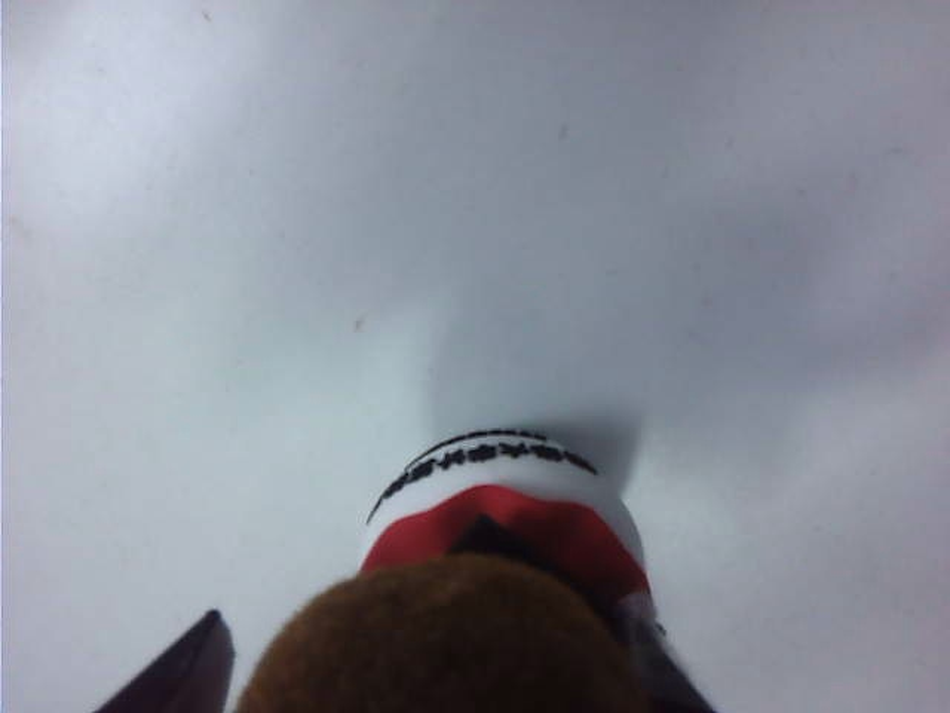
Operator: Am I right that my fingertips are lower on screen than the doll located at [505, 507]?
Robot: Yes.
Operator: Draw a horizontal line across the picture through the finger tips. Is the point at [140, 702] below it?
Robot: Yes.
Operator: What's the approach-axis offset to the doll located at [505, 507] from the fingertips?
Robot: Roughly 1.0 in.
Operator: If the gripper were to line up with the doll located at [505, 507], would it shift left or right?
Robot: Right.
